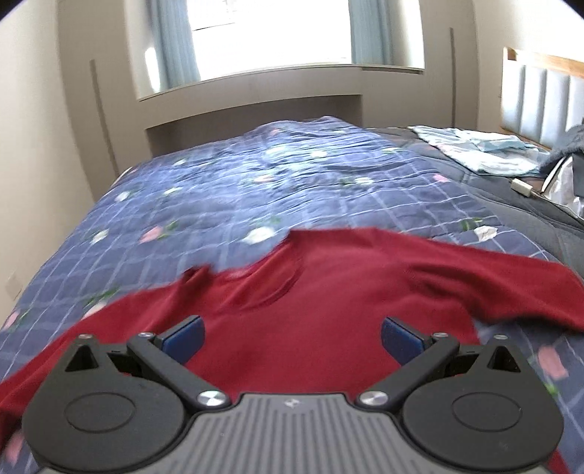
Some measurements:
Input: distance from camera to the red sweater near (x=308, y=314)? Measure in centimeters.
Output: Approximately 27 cm.
Input: How far from the camera would you say the point at (x=213, y=23) is? Measure in centimeters.
Output: Approximately 162 cm.
Input: what is distance of the point at (x=246, y=57) to the camera
Measure in centimeters.
Output: Approximately 177 cm.
Input: Is the point at (x=190, y=346) nearer to the camera than the point at (x=301, y=20), or the other way round?
Output: The point at (x=190, y=346).
